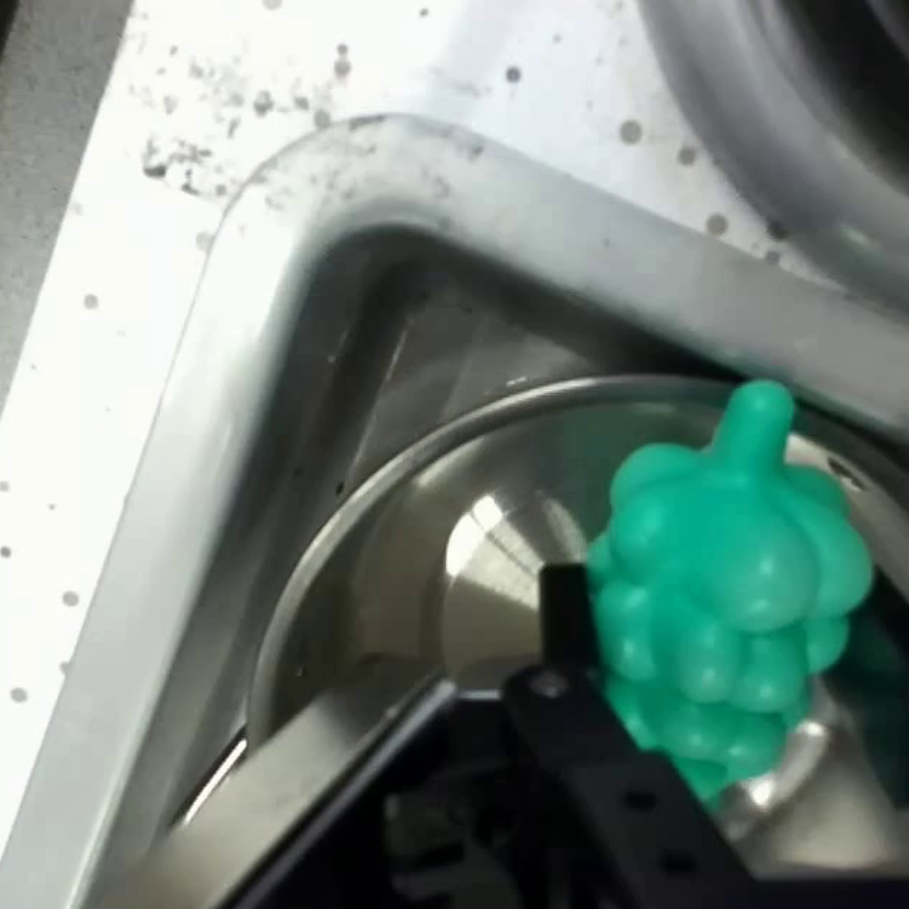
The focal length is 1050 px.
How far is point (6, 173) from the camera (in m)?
0.82
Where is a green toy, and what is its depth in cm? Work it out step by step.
Position in the image: (729, 567)
Opposite edges: (603, 661), (850, 526)
Size in the image = √((850 - 603)² + (661 - 526)²) = 281 px
True size ≈ 3.8 cm
Distance = focal length × true size / size in the image = 1050 × 3.8 / 281 = 14.2 cm
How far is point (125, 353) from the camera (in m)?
0.17
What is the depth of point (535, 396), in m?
0.16
